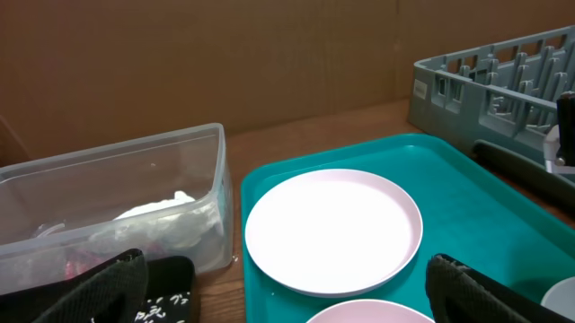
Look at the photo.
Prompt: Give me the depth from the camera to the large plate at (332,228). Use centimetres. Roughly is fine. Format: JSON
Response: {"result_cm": 33}

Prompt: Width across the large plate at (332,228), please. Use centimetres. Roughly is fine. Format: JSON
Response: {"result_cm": 18}

